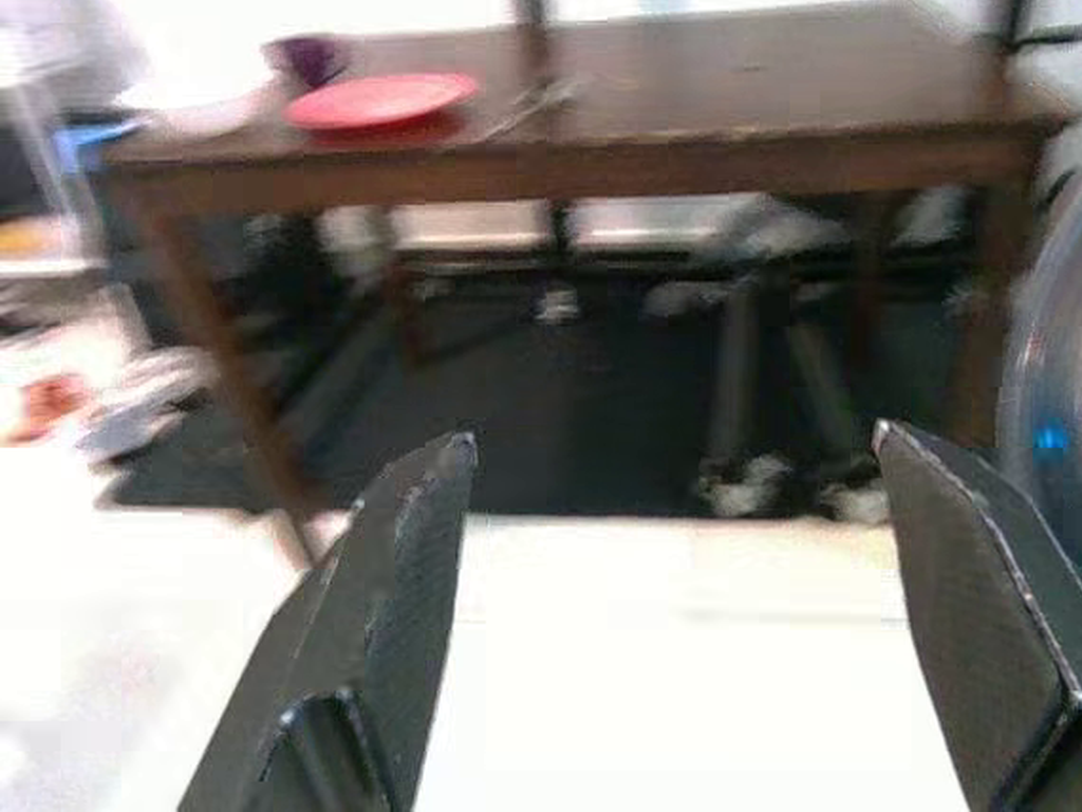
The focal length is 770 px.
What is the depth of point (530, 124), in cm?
82.0
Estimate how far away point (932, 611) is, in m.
0.090
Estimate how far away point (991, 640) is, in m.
0.076
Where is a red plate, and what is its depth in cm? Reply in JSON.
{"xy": [386, 99], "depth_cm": 86.0}
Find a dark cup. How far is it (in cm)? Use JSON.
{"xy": [314, 61], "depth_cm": 93.1}
